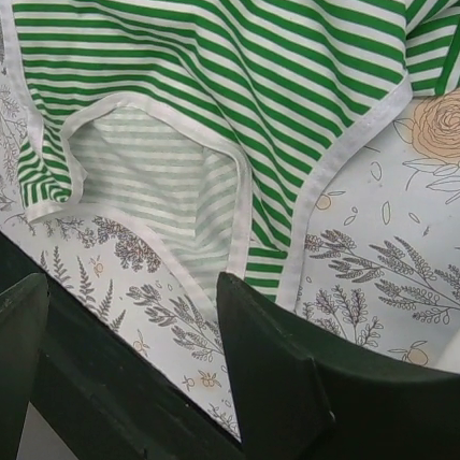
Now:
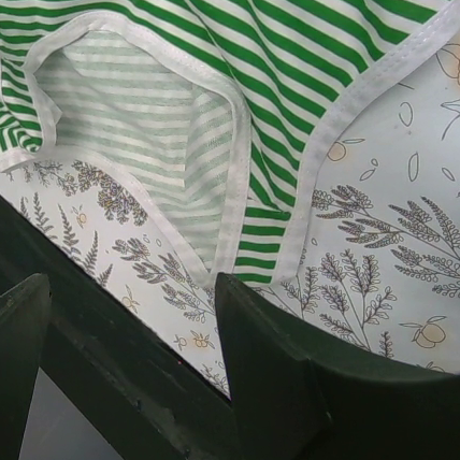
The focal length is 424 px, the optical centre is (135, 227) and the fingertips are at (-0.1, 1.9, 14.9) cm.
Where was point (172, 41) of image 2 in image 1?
[187, 114]
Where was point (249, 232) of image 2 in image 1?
[252, 269]
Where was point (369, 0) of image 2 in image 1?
[339, 84]
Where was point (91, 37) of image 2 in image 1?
[118, 112]
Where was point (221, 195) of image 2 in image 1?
[228, 237]
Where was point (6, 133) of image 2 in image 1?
[39, 187]
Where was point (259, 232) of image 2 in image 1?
[261, 269]
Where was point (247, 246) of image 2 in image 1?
[250, 282]
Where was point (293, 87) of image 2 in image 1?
[286, 150]
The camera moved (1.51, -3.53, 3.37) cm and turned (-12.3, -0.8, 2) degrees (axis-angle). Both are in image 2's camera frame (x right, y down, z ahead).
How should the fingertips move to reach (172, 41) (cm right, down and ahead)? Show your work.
Same point in image 1: (187, 114)
Lens distortion: small
Corrected for the turn = (187, 114) rotated by (12.3, 0.8, -2) degrees = (192, 6)
Parallax in y = 6 - 41 = -35 px
Pixels from centre = 6 - 227 = -221 px
Depth = (focal length × move down - pixels from centre × move ahead) / parallax = (424 × (-3.53) - (-221) × 3.37) / (-35) = (-1496.72 - (-744.77)) / (-35) = -751.95 / (-35) = 21.5 cm
Right of the camera = (x - centre x) × depth / focal length = (172 - 135) × 21.5 / 424 = 1.9 cm
Down from the camera = (y - centre y) × depth / focal length = (41 - 227) × 21.5 / 424 = -9.4 cm
From the fingertips = (right, down, depth) - fingertips = (1.9, -9.4, 21.5) - (-0.1, 1.9, 14.9) = (2.0, -11.3, 6.6) cm
Would the fingertips close on that exact spot? no
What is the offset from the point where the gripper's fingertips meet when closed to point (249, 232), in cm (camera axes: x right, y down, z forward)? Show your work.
Same point in image 1: (252, 269)
Lens distortion: small
Corrected for the turn = (252, 269) rotated by (12.3, 0.8, -2) degrees = (259, 173)
Parallax in y = 173 - 232 = -59 px
Pixels from centre = 173 - 227 = -54 px
Depth = (focal length × move down - pixels from centre × move ahead) / parallax = (424 × (-3.53) - (-54) × 3.37) / (-59) = (-1496.72 - (-181.98)) / (-59) = -1314.74 / (-59) = 22.3 cm
Right of the camera = (x - centre x) × depth / focal length = (249 - 135) × 22.3 / 424 = 6.0 cm
Down from the camera = (y - centre y) × depth / focal length = (232 - 227) × 22.3 / 424 = 0.3 cm
From the fingertips = (right, down, depth) - fingertips = (6.0, 0.3, 22.3) - (-0.1, 1.9, 14.9) = (6.1, -1.6, 7.4) cm
Would the fingertips close on that exact spot? no
